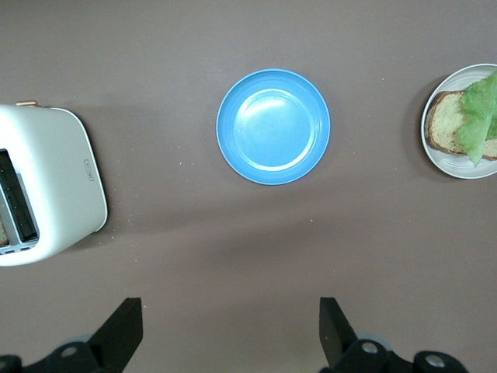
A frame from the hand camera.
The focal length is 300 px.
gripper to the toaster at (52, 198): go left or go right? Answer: Should be left.
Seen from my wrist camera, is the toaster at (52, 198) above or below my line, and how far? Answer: Looks like 2.8cm up.
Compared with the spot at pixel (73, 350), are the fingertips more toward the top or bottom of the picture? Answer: The fingertips are nearer the top of the picture than the spot at pixel (73, 350).
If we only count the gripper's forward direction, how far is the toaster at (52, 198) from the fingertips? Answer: 25.4cm or so.
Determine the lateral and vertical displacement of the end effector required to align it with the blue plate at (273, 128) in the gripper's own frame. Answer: 5.0cm to the right and 13.8cm up in the gripper frame.
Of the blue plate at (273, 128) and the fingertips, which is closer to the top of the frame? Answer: The blue plate at (273, 128) is nearer the top of the frame than the fingertips.
